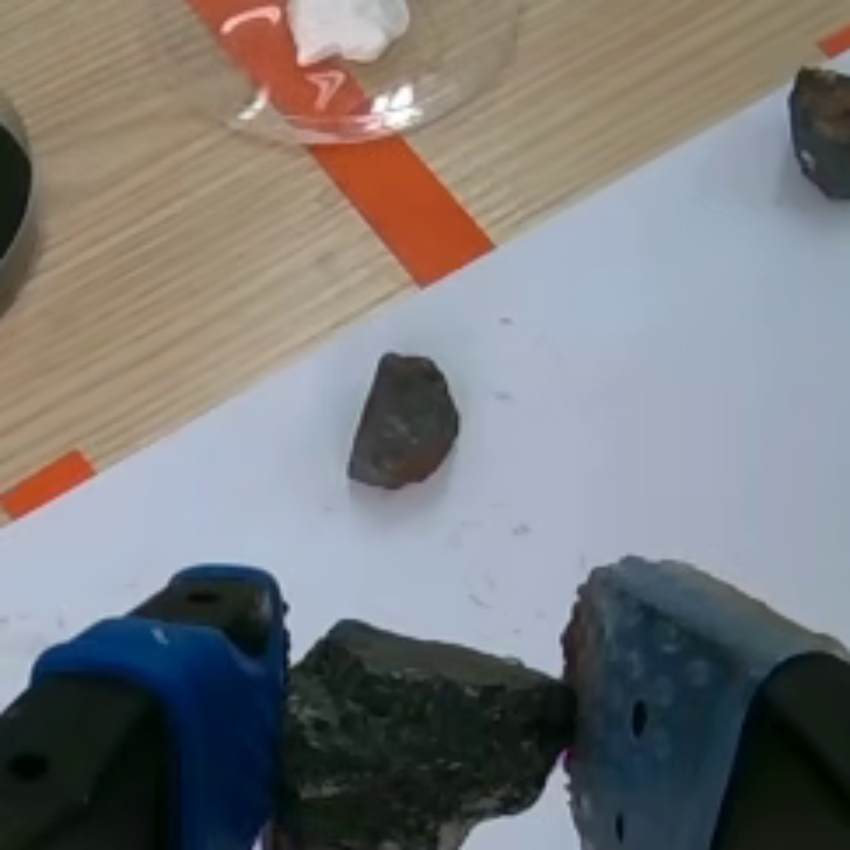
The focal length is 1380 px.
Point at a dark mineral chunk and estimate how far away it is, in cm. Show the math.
Position in the image: (414, 736)
Opposite edges: (283, 742), (542, 782)
Apparent span = sqrt((542 - 283)^2 + (782 - 742)^2) = 262 px
True span: about 2.5 cm
Distance from the camera = focal length * true span / apparent span = 1380 * 2.5 / 262 = 13.2 cm
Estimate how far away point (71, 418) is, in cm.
29.0
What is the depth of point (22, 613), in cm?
27.3
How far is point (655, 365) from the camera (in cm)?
28.9
